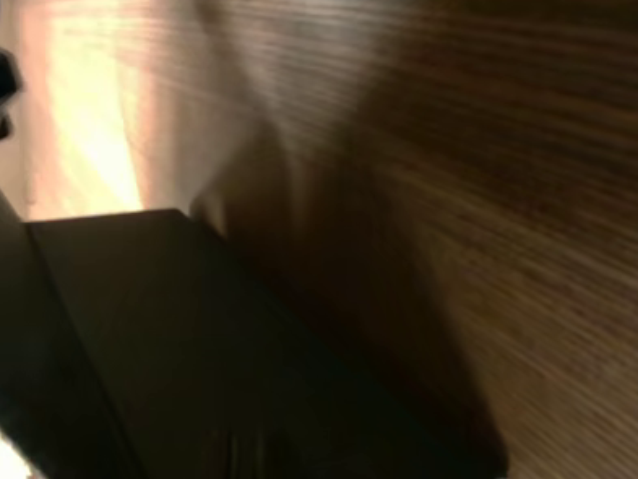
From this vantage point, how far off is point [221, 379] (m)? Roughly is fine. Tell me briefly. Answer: Estimated at 0.15m.
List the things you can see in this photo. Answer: A large dark, flat-sided object, a brown wood-grain surface with shadows on it, and a small black object partly in view at the left edge.
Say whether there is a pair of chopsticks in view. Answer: No, there are no chopsticks in view.
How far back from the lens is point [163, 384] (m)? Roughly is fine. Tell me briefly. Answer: Maybe 0.15m.
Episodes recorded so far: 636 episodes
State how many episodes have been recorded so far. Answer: 636 episodes
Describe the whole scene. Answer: A brown wood-grain surface fills most of the blurry view, with a bright glare toward the upper left and soft shadows across it. A large, very dark object with straight edges covers the lower left, and a small black shape pokes in at the left edge.
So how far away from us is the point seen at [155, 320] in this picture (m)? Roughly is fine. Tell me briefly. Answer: Around 0.17m.
